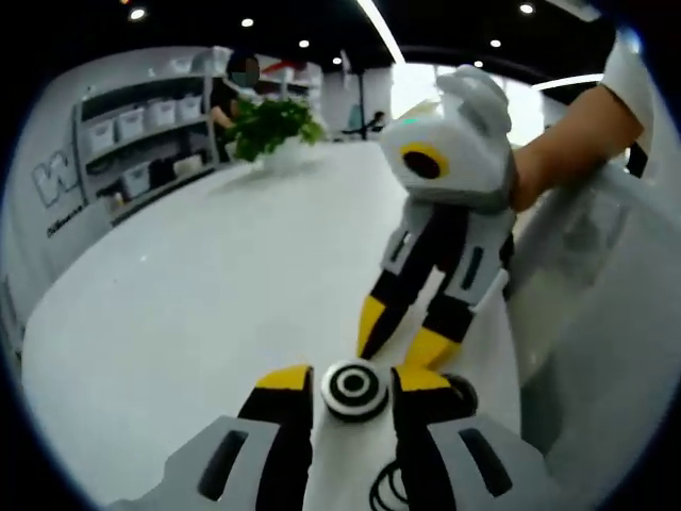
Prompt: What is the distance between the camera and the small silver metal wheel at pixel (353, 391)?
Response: 0.122m

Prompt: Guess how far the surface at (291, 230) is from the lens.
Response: 0.349m

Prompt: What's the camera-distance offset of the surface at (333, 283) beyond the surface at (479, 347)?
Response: 0.080m

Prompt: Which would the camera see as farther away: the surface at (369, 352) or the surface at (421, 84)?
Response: the surface at (421, 84)

